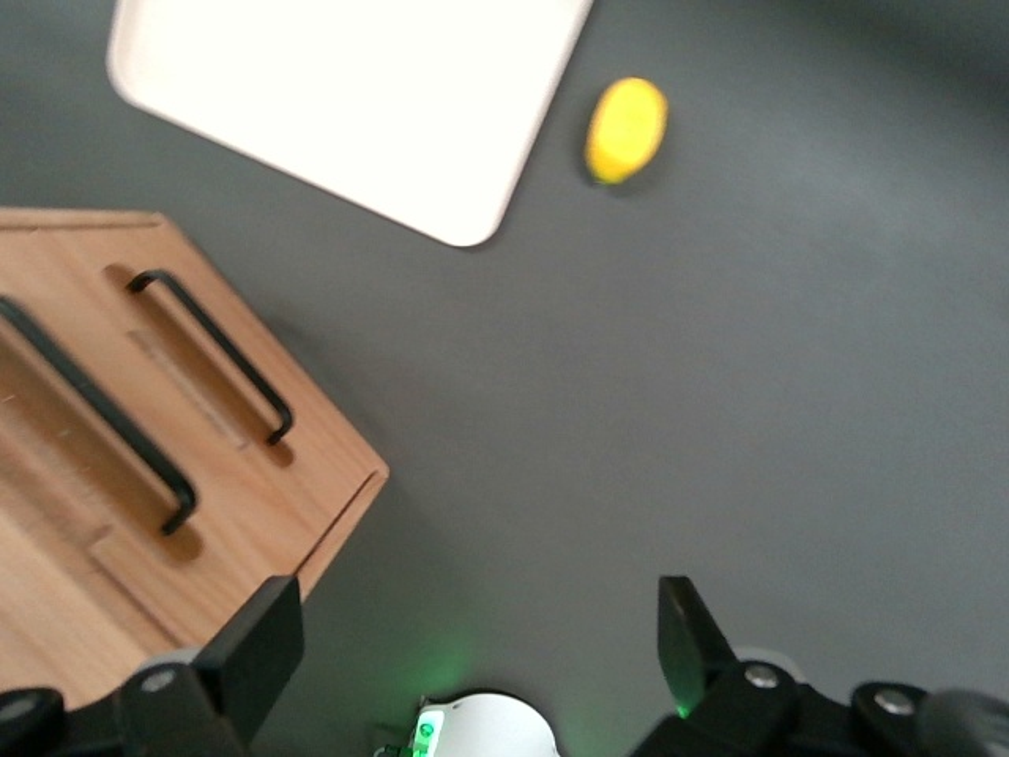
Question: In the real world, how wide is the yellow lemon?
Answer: The estimated width of the yellow lemon is 58 millimeters.

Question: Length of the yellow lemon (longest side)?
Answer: The estimated length of the yellow lemon is 83 millimeters.

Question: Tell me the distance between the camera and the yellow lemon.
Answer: From the viewpoint of this photo, the yellow lemon is 493 millimeters away.

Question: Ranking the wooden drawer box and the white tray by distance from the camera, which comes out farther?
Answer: As for the wooden drawer box and the white tray, the farther away is the white tray.

